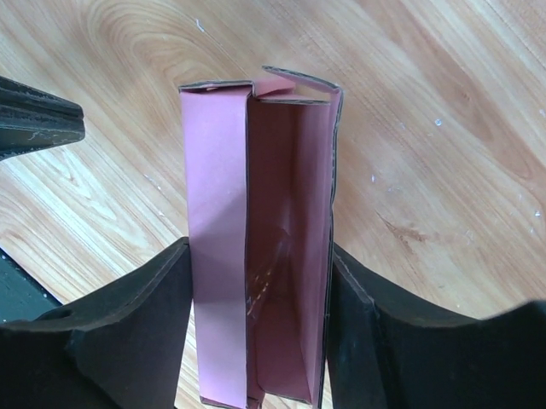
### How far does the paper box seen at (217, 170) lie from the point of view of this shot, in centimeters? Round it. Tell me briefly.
The paper box seen at (217, 170) sits 12 centimeters from the camera.

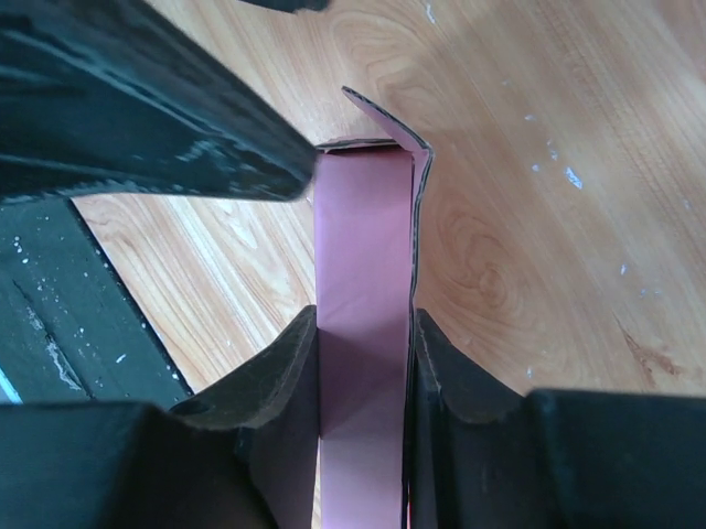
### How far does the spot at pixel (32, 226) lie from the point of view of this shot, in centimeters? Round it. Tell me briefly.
The spot at pixel (32, 226) sits 26 centimeters from the camera.

